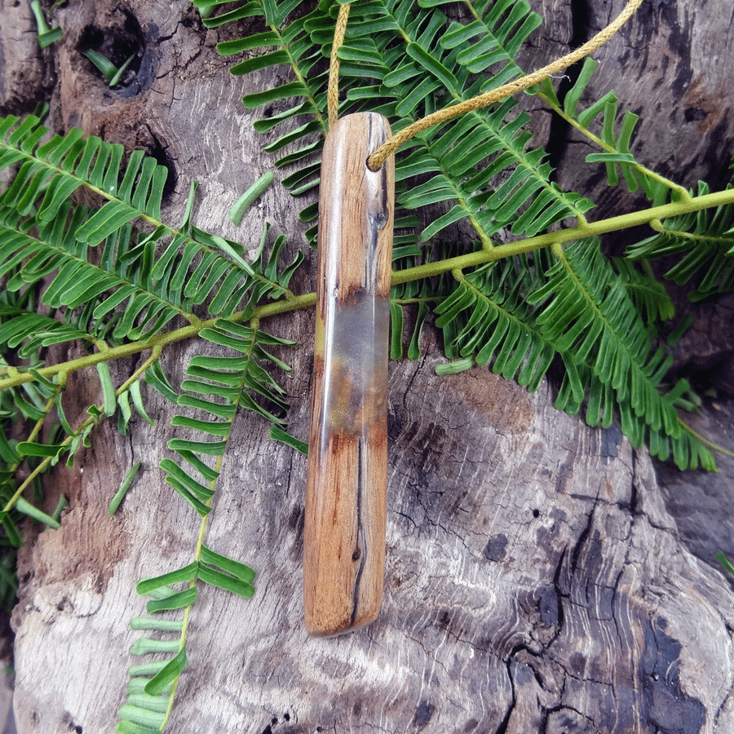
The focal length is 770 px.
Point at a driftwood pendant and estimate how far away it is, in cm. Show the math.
Location: (348, 382)
Edges: (340, 630), (364, 112)
Size in the image = sqrt((364 - 340)**2 + (630 - 112)**2) = 519 px
True size ~ 6.1 cm
Depth = focal length * true size / size in the image = 770 * 6.1 / 519 = 9.1 cm
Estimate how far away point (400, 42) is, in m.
0.10
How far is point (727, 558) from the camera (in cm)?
11.6
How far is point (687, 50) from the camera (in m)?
0.10
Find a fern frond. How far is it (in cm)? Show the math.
Location: (607, 351)
Edges: (554, 248), (665, 452)
Size in the image = sqrt((665 - 554)**2 + (452 - 248)**2) = 232 px
True size ~ 3.2 cm
Depth = focal length * true size / size in the image = 770 * 3.2 / 232 = 10.6 cm
